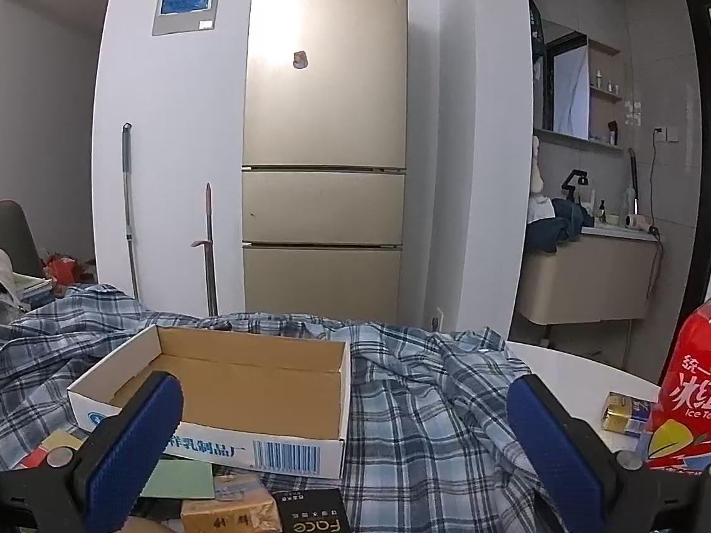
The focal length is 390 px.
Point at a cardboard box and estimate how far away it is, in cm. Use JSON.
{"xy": [264, 401], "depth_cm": 36.7}
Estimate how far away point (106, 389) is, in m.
0.317
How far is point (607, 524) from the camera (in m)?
0.046
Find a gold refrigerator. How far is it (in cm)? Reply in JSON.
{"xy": [323, 155], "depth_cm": 117.3}
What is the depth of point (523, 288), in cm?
146.7
